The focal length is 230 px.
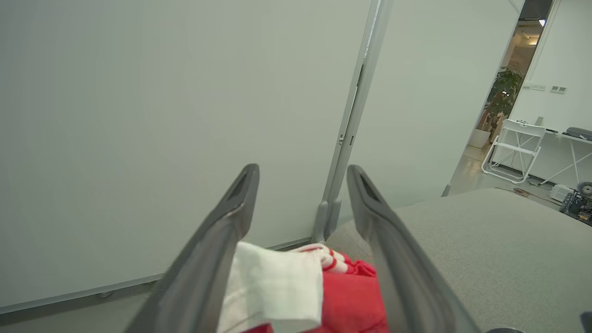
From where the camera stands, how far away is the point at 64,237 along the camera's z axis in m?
0.448

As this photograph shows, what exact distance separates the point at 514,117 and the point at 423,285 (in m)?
4.097

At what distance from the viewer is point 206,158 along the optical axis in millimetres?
550

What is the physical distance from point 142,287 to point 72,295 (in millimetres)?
162

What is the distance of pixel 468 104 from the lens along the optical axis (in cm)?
112.4

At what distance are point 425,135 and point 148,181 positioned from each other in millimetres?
1082

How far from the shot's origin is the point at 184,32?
16.84 inches

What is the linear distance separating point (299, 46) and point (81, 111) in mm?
480

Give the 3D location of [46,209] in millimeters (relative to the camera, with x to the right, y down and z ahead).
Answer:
(-490, 99, 414)

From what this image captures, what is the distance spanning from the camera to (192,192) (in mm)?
562

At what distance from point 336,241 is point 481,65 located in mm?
1143

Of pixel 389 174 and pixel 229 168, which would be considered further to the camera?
pixel 389 174

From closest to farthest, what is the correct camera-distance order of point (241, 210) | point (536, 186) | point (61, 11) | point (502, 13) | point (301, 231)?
point (241, 210) < point (61, 11) < point (301, 231) < point (502, 13) < point (536, 186)

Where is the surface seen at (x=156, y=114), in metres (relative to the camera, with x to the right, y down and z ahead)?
(-0.289, -0.093, 0.459)

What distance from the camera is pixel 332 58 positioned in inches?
24.91

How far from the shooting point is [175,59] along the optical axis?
43.9 cm

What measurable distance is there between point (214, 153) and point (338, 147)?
41.3 cm

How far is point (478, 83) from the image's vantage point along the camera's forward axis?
1.099 m

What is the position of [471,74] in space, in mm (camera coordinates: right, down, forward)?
(821, -400, 1031)

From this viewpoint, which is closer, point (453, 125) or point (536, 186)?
point (453, 125)

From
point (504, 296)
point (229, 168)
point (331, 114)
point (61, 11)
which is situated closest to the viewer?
point (61, 11)

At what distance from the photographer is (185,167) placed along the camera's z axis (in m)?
0.532

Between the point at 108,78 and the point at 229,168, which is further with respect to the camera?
the point at 229,168
